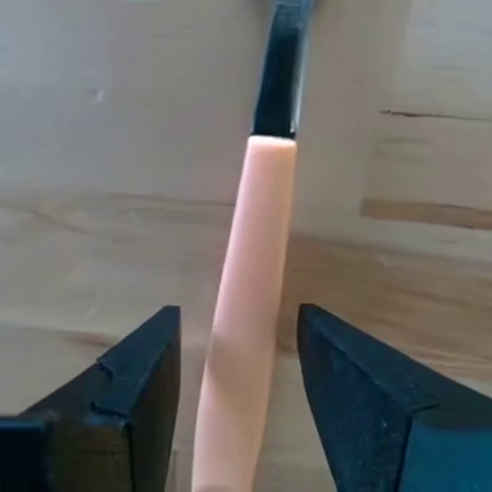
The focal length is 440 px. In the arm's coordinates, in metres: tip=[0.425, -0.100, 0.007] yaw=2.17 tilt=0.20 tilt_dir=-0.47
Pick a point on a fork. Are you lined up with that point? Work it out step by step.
Fork: pixel (252, 246)
Where the gripper would land: (246, 312)
Error right in the image ≈ 0.001 m
Error up in the image ≈ 0.017 m
Image right, in the arm's axes = (cos(yaw), sin(yaw)) = (cos(2.17), sin(2.17)) = (-0.564, 0.826)
Image up, in the arm's axes = (-sin(yaw), cos(yaw)) = (-0.826, -0.564)
Move = error right × image right + error up × image up = 0.001 × (-0.564, 0.826) + 0.017 × (-0.826, -0.564) = (-0.015, -0.009) m
Target = tip + move = (0.425, -0.100) + (-0.015, -0.009) = (0.410, -0.109) m
Distance to move = √((-0.015)² + (-0.009)²) = 0.017 m
Lined up (within 0.02 m)? 0.017 < 0.02, so yes
